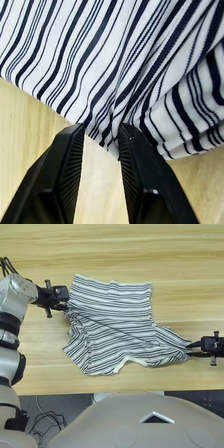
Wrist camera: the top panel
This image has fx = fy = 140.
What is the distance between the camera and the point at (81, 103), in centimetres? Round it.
approximately 11 cm
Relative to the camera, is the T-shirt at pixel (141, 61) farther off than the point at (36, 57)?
no
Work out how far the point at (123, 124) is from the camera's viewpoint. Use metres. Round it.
approximately 0.08 m
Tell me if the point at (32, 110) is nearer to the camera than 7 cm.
no
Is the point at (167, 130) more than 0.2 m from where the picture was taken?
no
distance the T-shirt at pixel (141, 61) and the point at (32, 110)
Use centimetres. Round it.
approximately 10 cm
